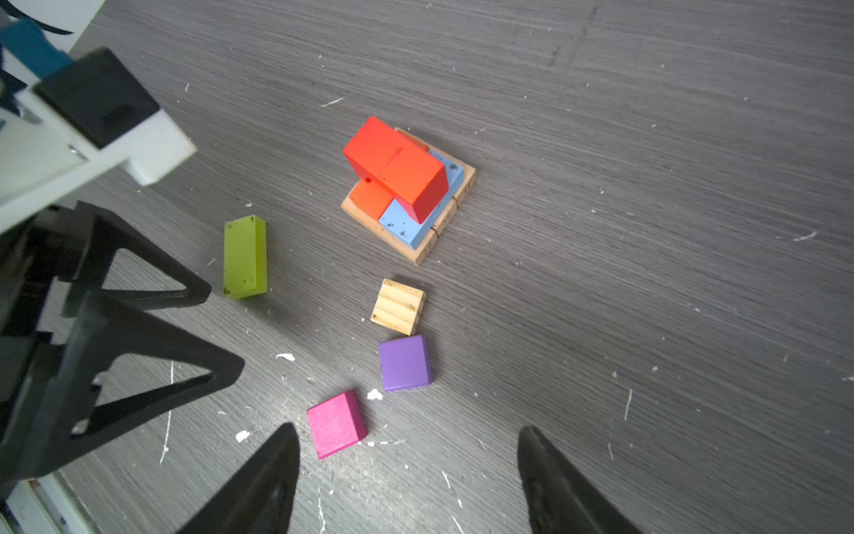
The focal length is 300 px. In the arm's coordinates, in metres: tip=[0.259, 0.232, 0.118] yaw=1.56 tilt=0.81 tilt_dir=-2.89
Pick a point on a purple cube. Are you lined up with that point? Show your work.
Purple cube: at (405, 363)
Going straight down, the gripper lands at: (451, 402)
Offset right in the image ~ -0.026 m
Offset up in the image ~ 0.024 m
Image right, in the arm's axes = (cos(yaw), sin(yaw)) = (cos(1.56), sin(1.56)) = (0.011, 1.000)
Image up, in the arm's axes = (-sin(yaw), cos(yaw)) = (-1.000, 0.011)
Move = offset right * image right + offset up * image up = -0.026 * (0.011, 1.000) + 0.024 * (-1.000, 0.011) = (-0.024, -0.026) m
Goal = tip + move = (0.259, 0.232) + (-0.024, -0.026) = (0.235, 0.206) m
Distance to move = sqrt((-0.024)**2 + (-0.026)**2) = 0.035 m
Lined up (within 0.02 m)? 0.035 >= 0.02, so no
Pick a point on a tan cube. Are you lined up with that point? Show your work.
Tan cube: at (398, 306)
Going straight down, the gripper lands at: (451, 402)
Offset right in the image ~ -0.031 m
Offset up in the image ~ 0.058 m
Image right, in the arm's axes = (cos(yaw), sin(yaw)) = (cos(1.56), sin(1.56)) = (0.011, 1.000)
Image up, in the arm's axes = (-sin(yaw), cos(yaw)) = (-1.000, 0.011)
Move = offset right * image right + offset up * image up = -0.031 * (0.011, 1.000) + 0.058 * (-1.000, 0.011) = (-0.058, -0.030) m
Goal = tip + move = (0.259, 0.232) + (-0.058, -0.030) = (0.201, 0.202) m
Distance to move = sqrt((-0.058)**2 + (-0.030)**2) = 0.065 m
Lined up (within 0.02 m)? 0.065 >= 0.02, so no
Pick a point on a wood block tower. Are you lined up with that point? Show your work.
Wood block tower: at (406, 185)
Going straight down, the gripper lands at: (451, 402)
Offset right in the image ~ -0.011 m
Offset up in the image ~ 0.113 m
Image right, in the arm's axes = (cos(yaw), sin(yaw)) = (cos(1.56), sin(1.56)) = (0.011, 1.000)
Image up, in the arm's axes = (-sin(yaw), cos(yaw)) = (-1.000, 0.011)
Move = offset right * image right + offset up * image up = -0.011 * (0.011, 1.000) + 0.113 * (-1.000, 0.011) = (-0.113, -0.010) m
Goal = tip + move = (0.259, 0.232) + (-0.113, -0.010) = (0.146, 0.222) m
Distance to move = sqrt((-0.113)**2 + (-0.010)**2) = 0.113 m
Lined up (within 0.02 m)? 0.113 >= 0.02, so no
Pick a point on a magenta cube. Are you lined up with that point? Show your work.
Magenta cube: at (336, 424)
Going straight down, the gripper lands at: (451, 402)
Offset right in the image ~ -0.072 m
Offset up in the image ~ -0.012 m
Image right, in the arm's axes = (cos(yaw), sin(yaw)) = (cos(1.56), sin(1.56)) = (0.011, 1.000)
Image up, in the arm's axes = (-sin(yaw), cos(yaw)) = (-1.000, 0.011)
Move = offset right * image right + offset up * image up = -0.072 * (0.011, 1.000) + (-0.012) * (-1.000, 0.011) = (0.011, -0.072) m
Goal = tip + move = (0.259, 0.232) + (0.011, -0.072) = (0.270, 0.160) m
Distance to move = sqrt(0.011**2 + (-0.072)**2) = 0.073 m
Lined up (within 0.02 m)? 0.073 >= 0.02, so no
